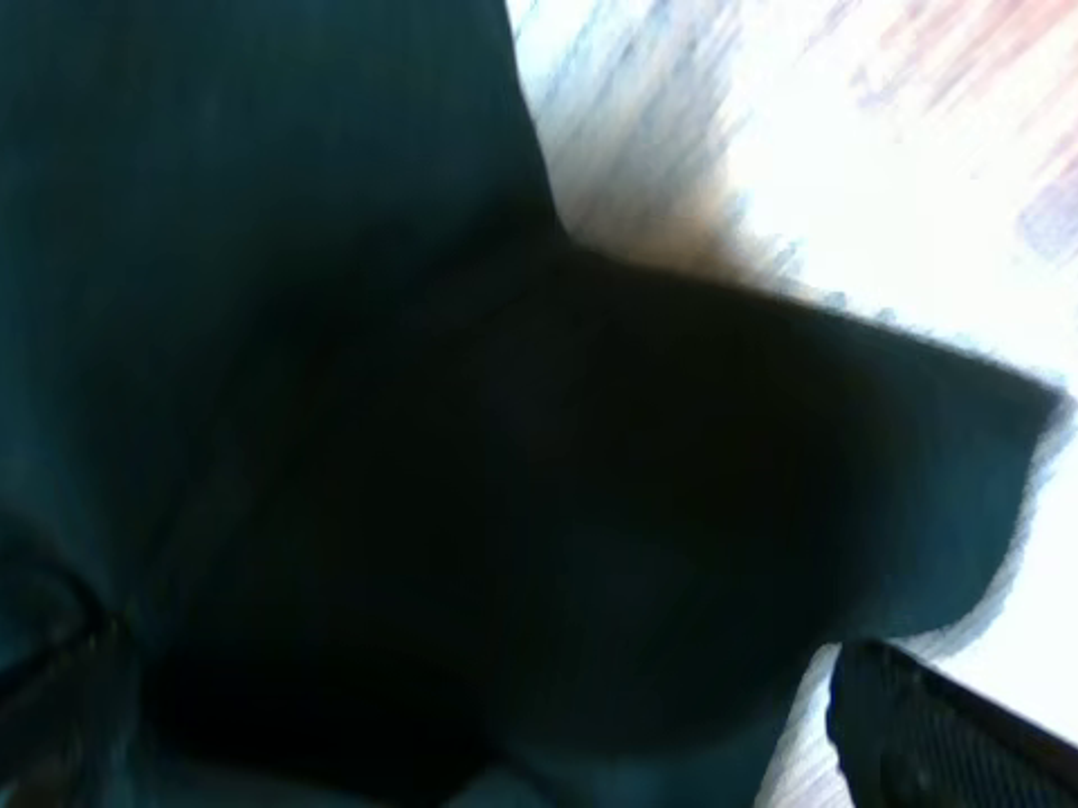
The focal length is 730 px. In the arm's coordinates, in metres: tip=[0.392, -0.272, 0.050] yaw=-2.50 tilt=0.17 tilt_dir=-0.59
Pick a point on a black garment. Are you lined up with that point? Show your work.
Black garment: pixel (472, 481)
Spot straight below the gripper: (497, 498)
Error right in the image ≈ -0.005 m
Error up in the image ≈ 0.004 m
Image right, in the arm's axes = (cos(yaw), sin(yaw)) = (cos(-2.50), sin(-2.50)) = (-0.801, -0.598)
Image up, in the arm's axes = (-sin(yaw), cos(yaw)) = (0.598, -0.801)
Move = error right · image right + error up · image up = -0.005 · (-0.801, -0.598) + 0.004 · (0.598, -0.801) = (0.006, 0.000) m
New position = tip + move = (0.392, -0.272) + (0.006, 0.000) = (0.398, -0.272) m
Length of the move = √(0.006² + 0.000²) = 0.006 m
Lined up (within 0.02 m)? 0.006 < 0.02, so yes
